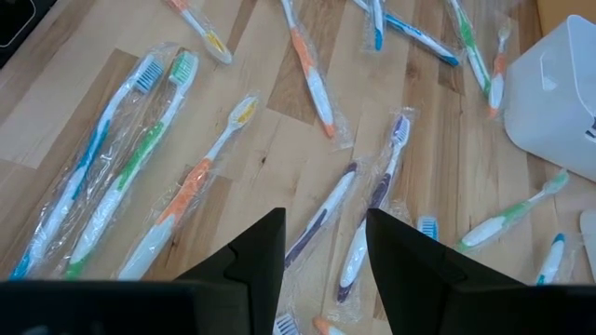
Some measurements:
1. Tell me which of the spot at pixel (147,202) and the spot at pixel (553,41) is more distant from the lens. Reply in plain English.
It's the spot at pixel (553,41).
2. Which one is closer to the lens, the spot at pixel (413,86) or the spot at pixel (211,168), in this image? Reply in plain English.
The spot at pixel (211,168) sits closer.
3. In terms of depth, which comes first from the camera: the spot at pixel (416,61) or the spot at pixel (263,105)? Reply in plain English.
The spot at pixel (263,105) is closer to the camera.
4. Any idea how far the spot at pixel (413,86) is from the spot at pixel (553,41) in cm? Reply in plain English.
Just about 16.1 cm.
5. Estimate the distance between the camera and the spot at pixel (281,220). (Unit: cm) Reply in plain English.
It's 9.4 cm away.
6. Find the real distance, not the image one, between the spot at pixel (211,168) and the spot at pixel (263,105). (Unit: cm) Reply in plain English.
I get 7.4 cm.
